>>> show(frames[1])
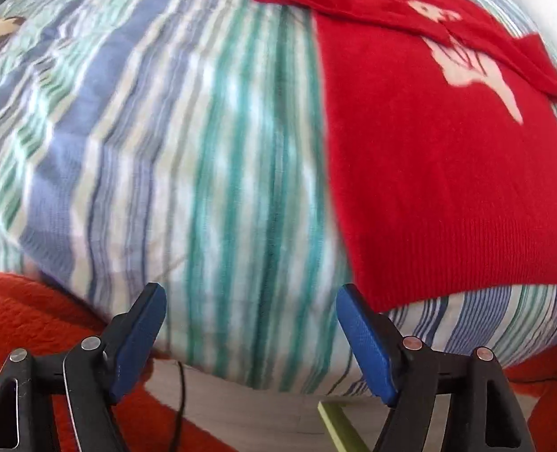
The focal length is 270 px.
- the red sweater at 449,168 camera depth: 15.7 cm
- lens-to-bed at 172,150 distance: 15.9 cm
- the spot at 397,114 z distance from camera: 17.0 cm
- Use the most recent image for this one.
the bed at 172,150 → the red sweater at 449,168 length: 18.3 cm
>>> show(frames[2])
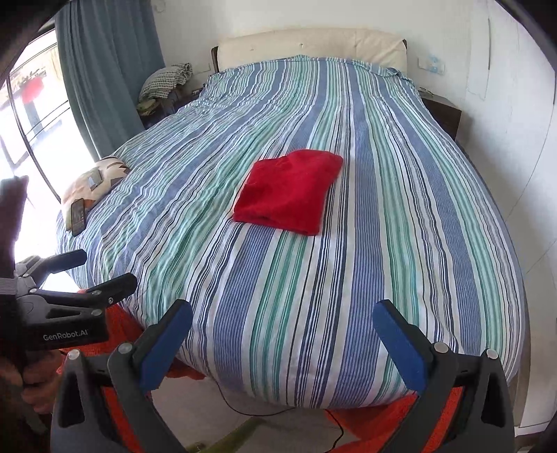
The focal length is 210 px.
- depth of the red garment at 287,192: 42.1 cm
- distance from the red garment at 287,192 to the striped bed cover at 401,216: 23.9 cm
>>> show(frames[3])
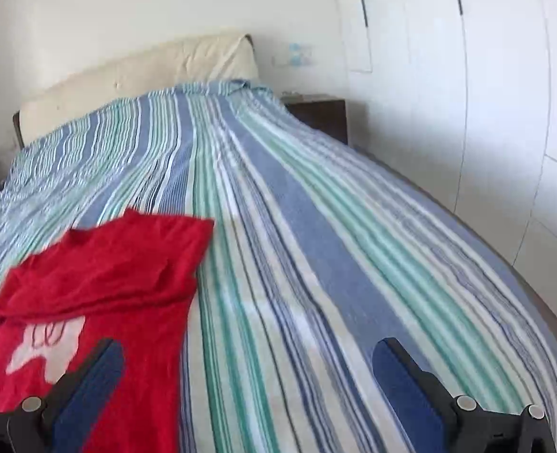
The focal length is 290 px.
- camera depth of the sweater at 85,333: 26.6 cm
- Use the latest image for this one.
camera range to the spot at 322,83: 187.3 cm
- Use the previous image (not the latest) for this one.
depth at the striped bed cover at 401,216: 39.2 cm
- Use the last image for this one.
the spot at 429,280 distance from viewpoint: 29.0 cm
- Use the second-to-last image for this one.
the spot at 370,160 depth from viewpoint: 51.5 cm
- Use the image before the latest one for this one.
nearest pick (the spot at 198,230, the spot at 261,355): The spot at 261,355
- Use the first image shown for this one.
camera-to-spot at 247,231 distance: 14.9 cm
